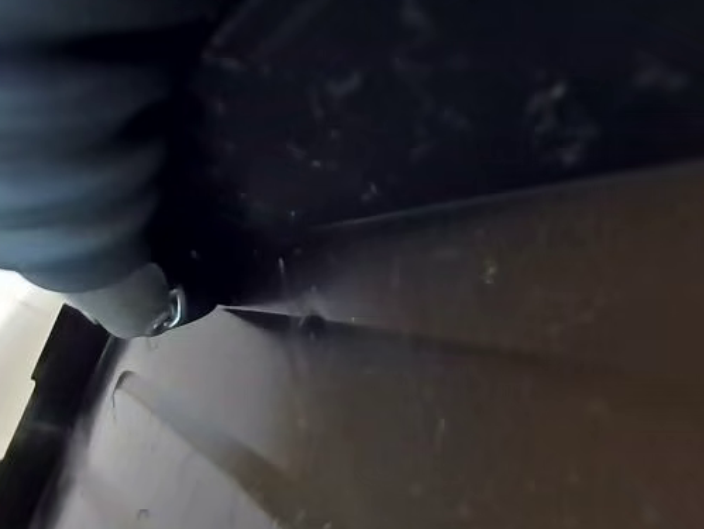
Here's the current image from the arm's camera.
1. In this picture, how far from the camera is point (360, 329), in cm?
8.0 cm.
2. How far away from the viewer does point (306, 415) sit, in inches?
3.3 in.
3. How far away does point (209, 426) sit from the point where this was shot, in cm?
10.5 cm.
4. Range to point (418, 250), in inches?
3.0 in.
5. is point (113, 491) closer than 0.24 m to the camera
Yep.
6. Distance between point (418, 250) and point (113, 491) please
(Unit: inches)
4.5 in.
